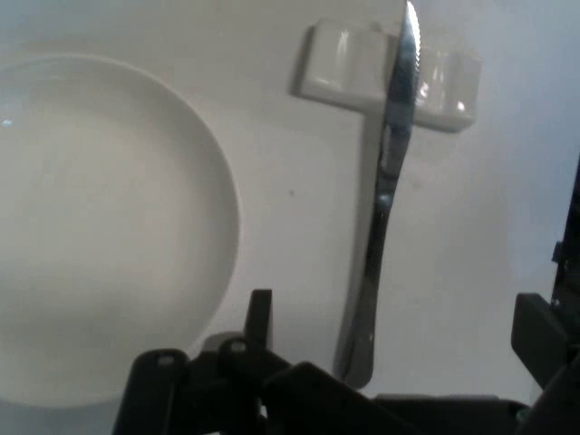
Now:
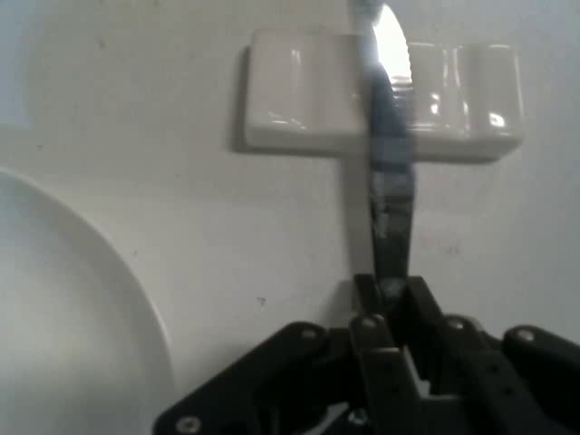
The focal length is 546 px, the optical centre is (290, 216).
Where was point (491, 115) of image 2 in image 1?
[458, 102]
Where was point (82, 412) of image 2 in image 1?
[177, 236]
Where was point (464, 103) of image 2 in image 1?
[443, 91]
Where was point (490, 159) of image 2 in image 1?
[454, 131]
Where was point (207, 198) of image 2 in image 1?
[270, 122]
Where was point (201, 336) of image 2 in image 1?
[252, 207]
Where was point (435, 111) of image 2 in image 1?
[423, 94]
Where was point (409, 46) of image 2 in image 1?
[420, 48]
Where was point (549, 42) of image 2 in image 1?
[511, 60]
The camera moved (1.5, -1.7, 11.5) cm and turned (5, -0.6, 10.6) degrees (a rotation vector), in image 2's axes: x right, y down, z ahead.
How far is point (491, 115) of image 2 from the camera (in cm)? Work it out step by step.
Match in image 1: (458, 102)
Lens distortion: small
With the camera's turn undone = (458, 102) rotated by (-5, 0.6, -10.6) degrees = (442, 122)
Parallax in x = 442 - 491 = -49 px
Pixels from centre = 442 - 290 = 152 px
Depth = (focal length * move right - pixels from centre * move ahead) / parallax = (546 * 1.5 - 152 * 11.5) / (-49) = (819 - 1748) / (-49) = -929 / (-49) = 19.0 cm
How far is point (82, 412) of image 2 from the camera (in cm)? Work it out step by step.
Match in image 1: (177, 236)
Lens distortion: small
With the camera's turn undone = (177, 236) rotated by (-5, 0.6, -10.6) degrees = (192, 304)
Parallax in x = 192 - 82 = 110 px
Pixels from centre = 192 - 290 = -98 px
Depth = (focal length * move right - pixels from centre * move ahead) / parallax = (546 * 1.5 - (-98) * 11.5) / 110 = (819 - (-1127)) / 110 = 1946 / 110 = 17.7 cm
